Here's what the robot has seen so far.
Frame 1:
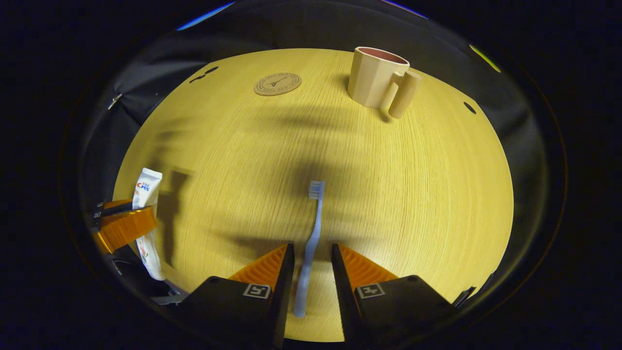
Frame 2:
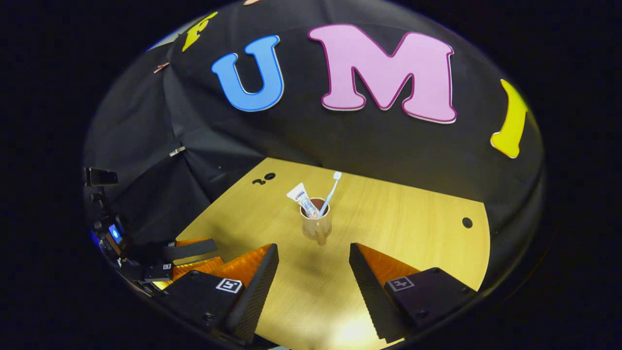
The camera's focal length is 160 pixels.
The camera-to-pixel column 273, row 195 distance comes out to 22.7 inches.
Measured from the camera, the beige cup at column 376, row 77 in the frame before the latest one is 5.6 inches away.
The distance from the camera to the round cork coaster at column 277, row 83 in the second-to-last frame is 8.8 inches.
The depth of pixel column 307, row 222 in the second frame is 15.0 inches.
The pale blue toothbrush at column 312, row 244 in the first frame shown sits 5.4 inches from the camera.
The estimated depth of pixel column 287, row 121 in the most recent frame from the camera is 19.3 inches.
